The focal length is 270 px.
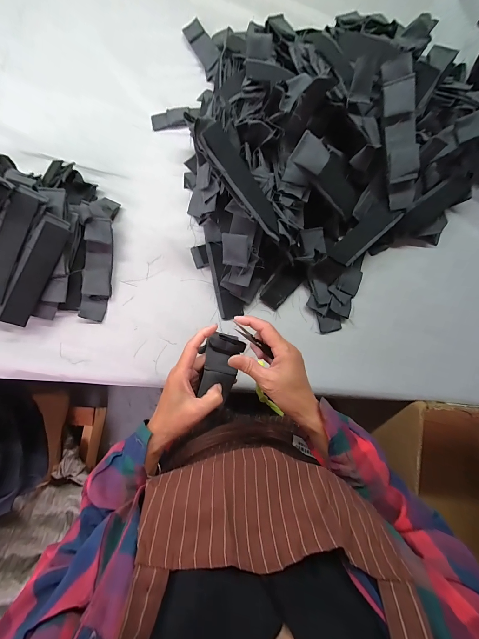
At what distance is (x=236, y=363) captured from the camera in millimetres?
323

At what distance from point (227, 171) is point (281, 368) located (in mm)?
289

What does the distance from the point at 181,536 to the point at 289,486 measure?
11.5 centimetres

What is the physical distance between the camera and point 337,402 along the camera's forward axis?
725 mm

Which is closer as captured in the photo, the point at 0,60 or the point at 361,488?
the point at 361,488

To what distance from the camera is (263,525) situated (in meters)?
0.241

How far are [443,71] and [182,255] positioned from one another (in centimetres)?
53.1

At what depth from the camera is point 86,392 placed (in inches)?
45.10

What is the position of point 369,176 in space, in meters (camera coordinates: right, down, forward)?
(0.243, -0.266, 0.498)

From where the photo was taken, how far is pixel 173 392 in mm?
319

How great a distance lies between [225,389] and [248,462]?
9.4 cm

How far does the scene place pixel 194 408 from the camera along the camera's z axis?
313 millimetres

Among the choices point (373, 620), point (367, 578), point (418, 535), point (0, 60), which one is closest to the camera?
point (373, 620)

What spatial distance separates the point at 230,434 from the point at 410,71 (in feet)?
2.137

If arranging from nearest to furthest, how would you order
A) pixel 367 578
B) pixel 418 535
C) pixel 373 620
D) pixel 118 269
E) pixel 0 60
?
pixel 373 620, pixel 367 578, pixel 418 535, pixel 118 269, pixel 0 60

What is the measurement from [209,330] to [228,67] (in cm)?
57.0

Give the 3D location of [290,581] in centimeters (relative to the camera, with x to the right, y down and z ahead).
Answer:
(3.9, 19.7, 20.1)

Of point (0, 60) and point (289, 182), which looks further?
point (0, 60)

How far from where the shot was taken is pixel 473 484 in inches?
35.70

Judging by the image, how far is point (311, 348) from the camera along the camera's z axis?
723 millimetres

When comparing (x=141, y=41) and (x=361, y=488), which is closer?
(x=361, y=488)

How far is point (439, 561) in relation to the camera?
0.259 metres

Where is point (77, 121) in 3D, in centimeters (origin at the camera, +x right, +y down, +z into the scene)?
(-38.2, -46.7, 63.2)
